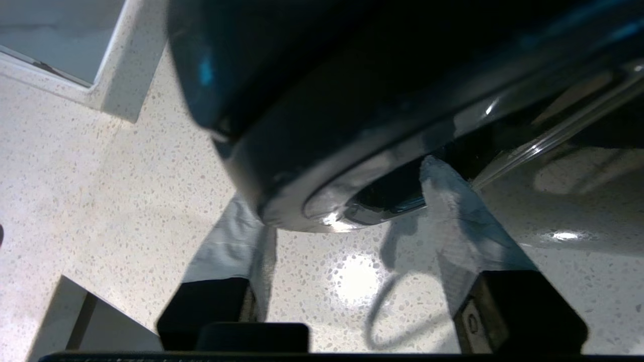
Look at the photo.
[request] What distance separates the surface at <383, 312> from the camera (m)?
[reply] roughly 0.247m
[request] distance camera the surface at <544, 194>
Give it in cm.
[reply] roughly 23.0cm
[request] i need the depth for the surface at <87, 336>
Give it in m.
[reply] roughly 0.341m
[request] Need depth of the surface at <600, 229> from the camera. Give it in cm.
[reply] roughly 22.1cm
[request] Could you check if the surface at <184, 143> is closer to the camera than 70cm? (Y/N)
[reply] Y
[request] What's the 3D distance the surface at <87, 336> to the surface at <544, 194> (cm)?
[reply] roughly 44.6cm
